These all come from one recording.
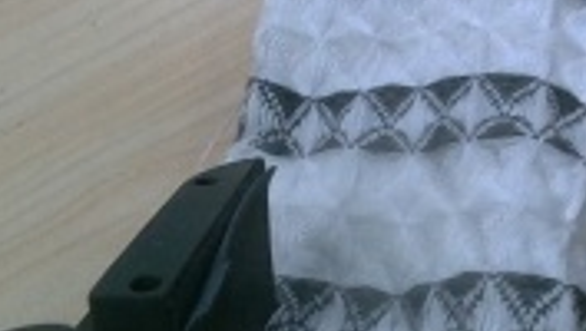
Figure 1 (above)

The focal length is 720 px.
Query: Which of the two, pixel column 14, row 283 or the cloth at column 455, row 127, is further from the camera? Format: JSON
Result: {"estimate": "pixel column 14, row 283"}
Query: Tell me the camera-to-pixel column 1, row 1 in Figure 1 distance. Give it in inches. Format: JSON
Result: {"estimate_in": 7.4}
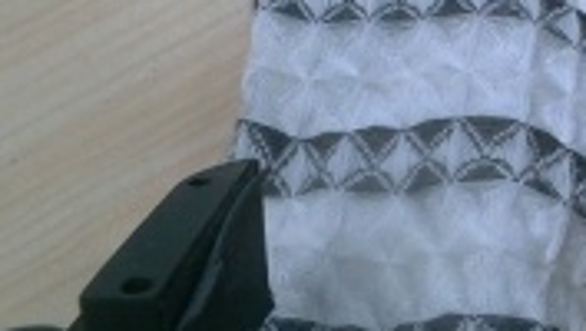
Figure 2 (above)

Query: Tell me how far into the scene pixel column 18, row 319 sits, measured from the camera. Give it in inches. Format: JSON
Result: {"estimate_in": 6.1}
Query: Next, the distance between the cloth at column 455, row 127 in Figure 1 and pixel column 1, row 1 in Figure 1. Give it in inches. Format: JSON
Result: {"estimate_in": 4.9}
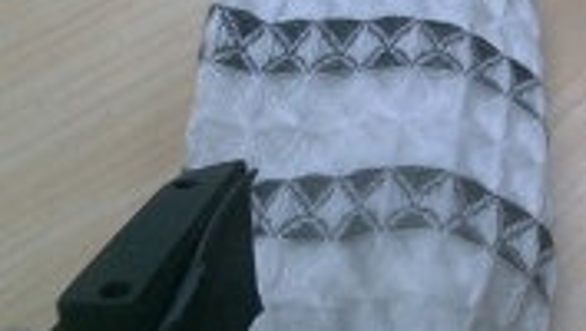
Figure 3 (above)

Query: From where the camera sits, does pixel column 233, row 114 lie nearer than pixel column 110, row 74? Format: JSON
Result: {"estimate": true}
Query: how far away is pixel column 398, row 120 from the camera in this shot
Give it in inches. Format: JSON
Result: {"estimate_in": 5.4}
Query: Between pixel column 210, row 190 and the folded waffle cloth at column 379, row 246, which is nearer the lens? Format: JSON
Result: {"estimate": "pixel column 210, row 190"}
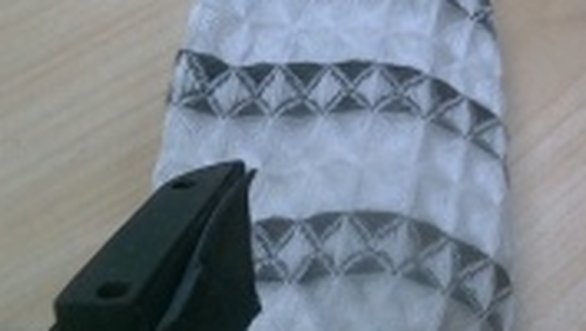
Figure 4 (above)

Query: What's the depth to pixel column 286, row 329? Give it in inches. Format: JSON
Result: {"estimate_in": 5.2}
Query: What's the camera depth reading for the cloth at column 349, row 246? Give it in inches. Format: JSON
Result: {"estimate_in": 5.2}
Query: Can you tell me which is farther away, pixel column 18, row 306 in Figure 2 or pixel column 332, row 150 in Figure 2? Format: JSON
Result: {"estimate": "pixel column 18, row 306 in Figure 2"}
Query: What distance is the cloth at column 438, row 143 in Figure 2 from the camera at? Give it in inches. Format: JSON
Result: {"estimate_in": 4.8}
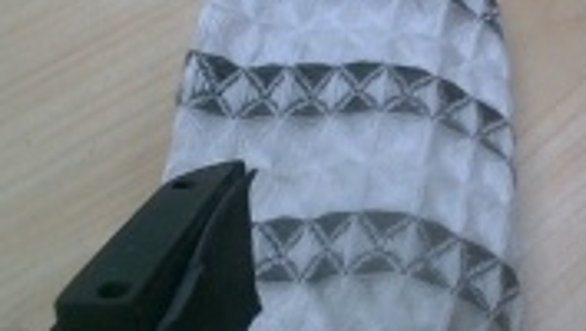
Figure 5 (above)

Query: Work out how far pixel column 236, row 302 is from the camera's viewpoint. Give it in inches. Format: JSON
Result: {"estimate_in": 3.6}
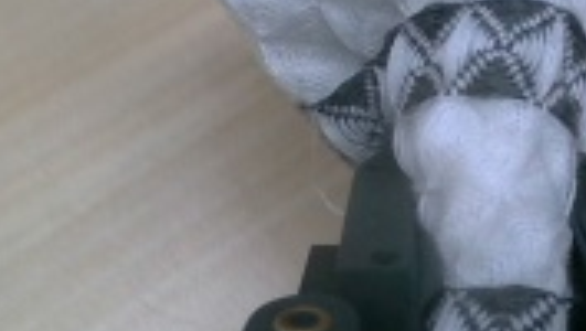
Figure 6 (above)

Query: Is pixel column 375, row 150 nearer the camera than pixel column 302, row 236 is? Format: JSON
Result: {"estimate": true}
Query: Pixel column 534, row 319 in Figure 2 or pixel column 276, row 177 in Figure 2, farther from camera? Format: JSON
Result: {"estimate": "pixel column 276, row 177 in Figure 2"}
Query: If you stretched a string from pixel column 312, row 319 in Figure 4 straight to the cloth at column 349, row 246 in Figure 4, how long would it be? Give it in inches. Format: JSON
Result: {"estimate_in": 0.6}
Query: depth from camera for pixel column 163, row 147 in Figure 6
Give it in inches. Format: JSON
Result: {"estimate_in": 6.5}
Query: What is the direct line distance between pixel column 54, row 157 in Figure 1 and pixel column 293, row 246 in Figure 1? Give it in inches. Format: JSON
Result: {"estimate_in": 2.7}
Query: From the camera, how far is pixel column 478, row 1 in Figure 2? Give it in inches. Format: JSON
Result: {"estimate_in": 5.3}
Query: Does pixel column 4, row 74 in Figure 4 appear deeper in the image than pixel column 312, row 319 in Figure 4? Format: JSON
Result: {"estimate": true}
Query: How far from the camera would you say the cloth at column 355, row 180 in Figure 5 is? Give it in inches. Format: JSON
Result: {"estimate_in": 5.6}
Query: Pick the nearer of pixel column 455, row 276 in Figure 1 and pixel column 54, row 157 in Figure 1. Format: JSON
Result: {"estimate": "pixel column 455, row 276 in Figure 1"}
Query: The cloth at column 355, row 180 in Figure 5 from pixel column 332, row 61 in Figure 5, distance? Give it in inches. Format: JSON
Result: {"estimate_in": 1.2}
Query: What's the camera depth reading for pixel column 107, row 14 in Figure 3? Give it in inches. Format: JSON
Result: {"estimate_in": 8.0}
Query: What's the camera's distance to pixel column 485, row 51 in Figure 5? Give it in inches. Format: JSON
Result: {"estimate_in": 6.6}
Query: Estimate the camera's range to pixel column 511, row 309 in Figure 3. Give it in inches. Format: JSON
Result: {"estimate_in": 5.0}
